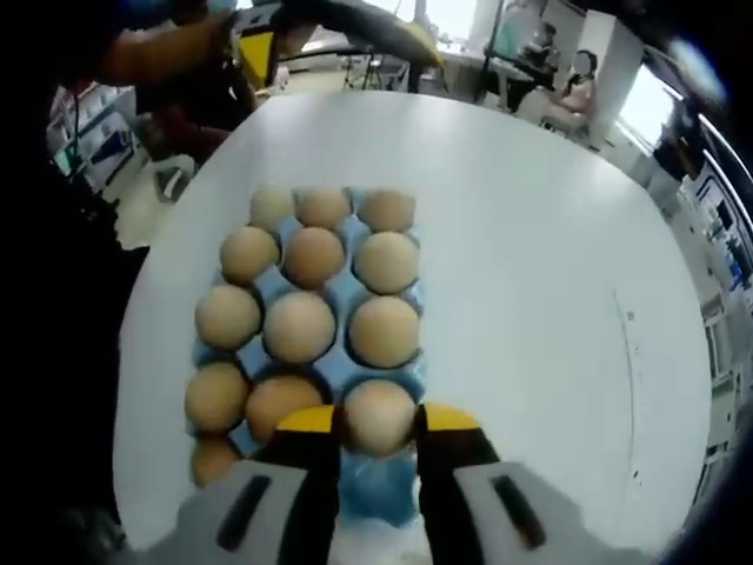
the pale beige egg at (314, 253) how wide 0.038 meters
